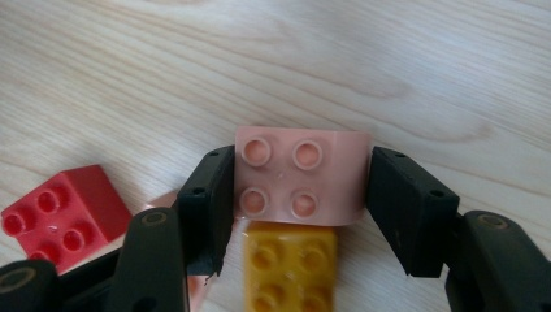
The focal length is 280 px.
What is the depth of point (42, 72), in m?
0.118
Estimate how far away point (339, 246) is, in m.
0.114
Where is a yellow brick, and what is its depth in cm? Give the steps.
Pixel: (290, 273)
Edge pixels: (244, 267), (335, 267)
Size in the image = 335 - 244 = 91 px
Actual size ≈ 2.7 cm
Distance = focal length · actual size / size in the image = 280 · 2.7 / 91 = 8.3 cm
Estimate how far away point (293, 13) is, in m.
0.106
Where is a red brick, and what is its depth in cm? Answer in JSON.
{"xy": [63, 215], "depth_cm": 10.3}
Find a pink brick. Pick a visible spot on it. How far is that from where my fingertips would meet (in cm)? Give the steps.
Where the fingertips would meet: at (297, 172), depth ≈ 11.2 cm
Pink brick: at (300, 176), depth ≈ 8.7 cm
Ahead = object depth - fingertip depth = 8.7 - 11.2 = -2.5 cm
Right of the fingertips ≈ -0.1 cm
Down from the fingertips ≈ 0.0 cm
Total distance = √(ahead² + right² + down²) = √((-2.5)² + (-0.1)² + 0.0²) = 2.5 cm
